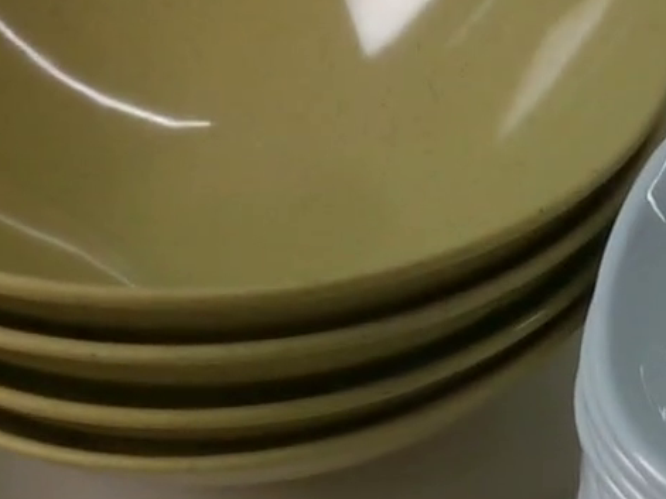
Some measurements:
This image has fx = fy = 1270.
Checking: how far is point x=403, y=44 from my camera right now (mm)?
~436 millimeters
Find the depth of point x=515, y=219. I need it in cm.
~27.1 centimeters
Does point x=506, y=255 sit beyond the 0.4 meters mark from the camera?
no
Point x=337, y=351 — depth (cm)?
~27.6 centimeters
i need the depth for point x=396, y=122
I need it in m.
~0.427 meters
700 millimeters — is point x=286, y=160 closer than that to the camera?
yes
